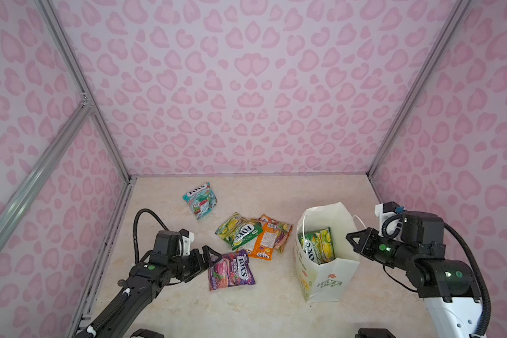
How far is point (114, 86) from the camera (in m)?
0.929
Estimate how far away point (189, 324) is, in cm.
81.8
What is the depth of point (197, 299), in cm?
86.2
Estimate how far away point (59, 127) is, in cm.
81.3
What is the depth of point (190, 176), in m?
1.246
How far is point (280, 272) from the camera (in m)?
0.923
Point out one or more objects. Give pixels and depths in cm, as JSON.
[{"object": "diagonal aluminium frame bar", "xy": [33, 175], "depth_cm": 68.1}, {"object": "orange candy bag", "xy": [273, 235], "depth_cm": 96.4}]
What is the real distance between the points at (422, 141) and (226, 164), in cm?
78.6
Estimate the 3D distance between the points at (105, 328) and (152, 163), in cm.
86.2
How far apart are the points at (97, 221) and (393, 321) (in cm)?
112.3
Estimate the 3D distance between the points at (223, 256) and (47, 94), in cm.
75.9
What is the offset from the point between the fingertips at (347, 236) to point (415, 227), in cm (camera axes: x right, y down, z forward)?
4.8, -4.6, -19.5
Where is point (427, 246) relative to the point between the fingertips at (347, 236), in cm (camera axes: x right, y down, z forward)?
5.7, -1.3, -21.3
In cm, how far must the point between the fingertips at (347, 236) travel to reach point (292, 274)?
29.3
